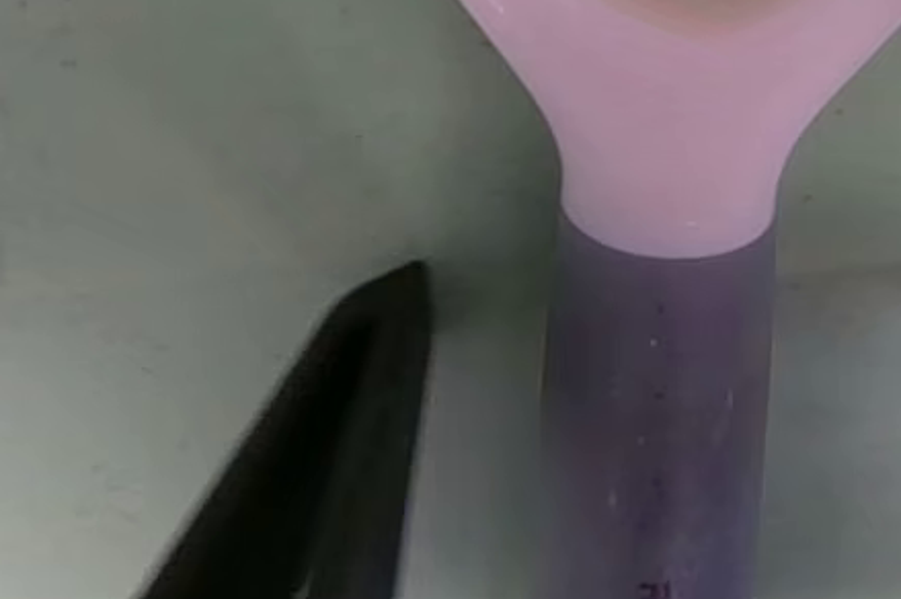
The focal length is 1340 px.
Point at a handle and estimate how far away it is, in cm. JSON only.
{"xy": [659, 323], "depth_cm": 10.7}
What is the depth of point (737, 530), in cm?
12.3
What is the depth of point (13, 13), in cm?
10.5
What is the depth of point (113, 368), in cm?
12.9
